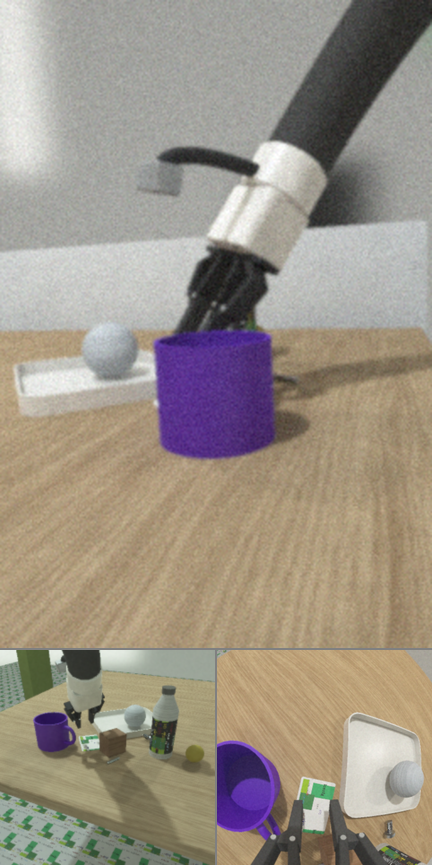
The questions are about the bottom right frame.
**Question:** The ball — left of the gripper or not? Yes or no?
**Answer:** No

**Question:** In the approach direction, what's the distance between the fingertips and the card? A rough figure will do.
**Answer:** 4 cm

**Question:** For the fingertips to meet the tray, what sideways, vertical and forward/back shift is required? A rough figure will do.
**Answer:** 11 cm right, 0 cm up, 9 cm forward

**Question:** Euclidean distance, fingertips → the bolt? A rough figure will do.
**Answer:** 18 cm

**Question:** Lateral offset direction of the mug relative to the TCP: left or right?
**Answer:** Left

